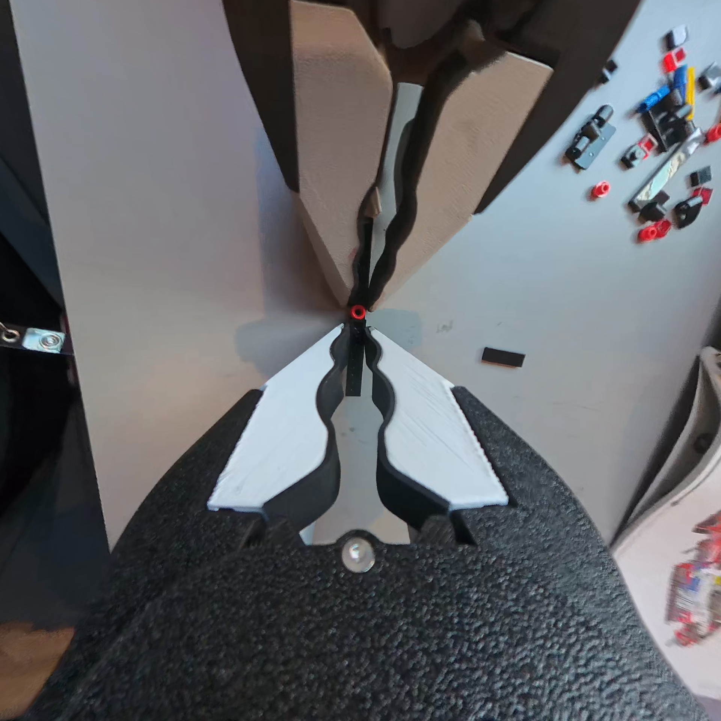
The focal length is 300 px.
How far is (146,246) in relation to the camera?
5.53 inches

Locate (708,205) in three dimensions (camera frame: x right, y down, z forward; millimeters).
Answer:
(194, -87, 169)

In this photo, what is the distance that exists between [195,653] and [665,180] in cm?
25.7

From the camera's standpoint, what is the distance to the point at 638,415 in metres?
0.193

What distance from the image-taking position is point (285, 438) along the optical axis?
0.257 ft

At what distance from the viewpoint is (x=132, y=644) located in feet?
0.136

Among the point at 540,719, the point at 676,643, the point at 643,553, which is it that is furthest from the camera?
the point at 676,643

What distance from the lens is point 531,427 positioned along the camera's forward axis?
0.186 metres

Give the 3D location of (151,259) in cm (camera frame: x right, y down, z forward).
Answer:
(-9.8, -4.7, 14.2)

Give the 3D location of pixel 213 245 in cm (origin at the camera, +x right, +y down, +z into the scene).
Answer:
(-7.0, -5.5, 14.4)

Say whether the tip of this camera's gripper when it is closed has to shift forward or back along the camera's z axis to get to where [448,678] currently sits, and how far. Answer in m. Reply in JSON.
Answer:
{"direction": "back", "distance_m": 0.114}

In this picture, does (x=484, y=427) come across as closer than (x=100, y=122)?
Yes

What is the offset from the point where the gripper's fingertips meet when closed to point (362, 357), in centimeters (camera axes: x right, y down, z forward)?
(0.2, 1.3, 0.6)

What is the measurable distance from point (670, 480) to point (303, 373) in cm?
25.1

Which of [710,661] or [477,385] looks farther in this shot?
[710,661]

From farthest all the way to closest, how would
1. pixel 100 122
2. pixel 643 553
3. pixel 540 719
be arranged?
pixel 643 553 → pixel 100 122 → pixel 540 719

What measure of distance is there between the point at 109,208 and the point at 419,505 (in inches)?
6.88

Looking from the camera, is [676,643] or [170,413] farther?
[676,643]

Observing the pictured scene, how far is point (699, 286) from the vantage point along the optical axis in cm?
17.9

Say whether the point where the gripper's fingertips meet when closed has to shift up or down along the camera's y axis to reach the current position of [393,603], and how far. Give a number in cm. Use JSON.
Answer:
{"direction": "down", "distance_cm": 5.1}

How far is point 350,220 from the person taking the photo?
0.341 ft

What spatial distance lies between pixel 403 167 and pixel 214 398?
13.7cm

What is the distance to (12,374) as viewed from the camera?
0.193m

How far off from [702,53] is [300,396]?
0.850 feet

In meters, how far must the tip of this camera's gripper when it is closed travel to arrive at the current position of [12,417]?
0.237

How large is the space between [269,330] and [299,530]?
10.3 centimetres

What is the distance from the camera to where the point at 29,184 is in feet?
0.677
